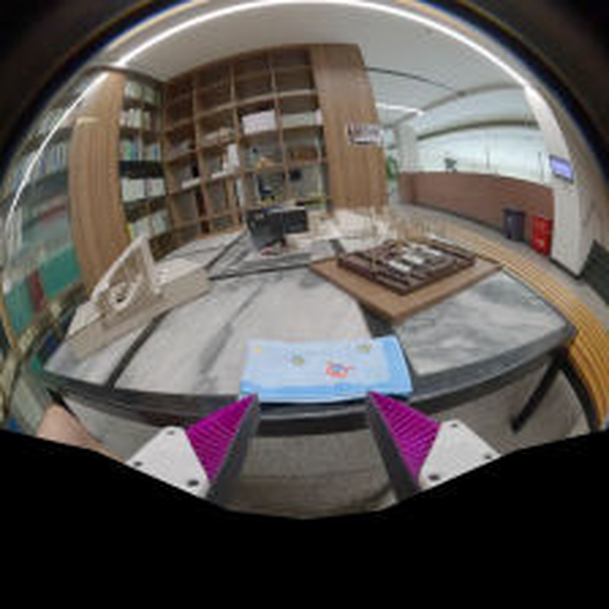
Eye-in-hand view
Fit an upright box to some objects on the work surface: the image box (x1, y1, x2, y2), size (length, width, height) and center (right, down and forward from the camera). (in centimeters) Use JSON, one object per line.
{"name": "light blue folded cloth", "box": [239, 337, 413, 402], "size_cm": [24.9, 11.3, 3.4], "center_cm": [3.1, 9.9, 35.2]}

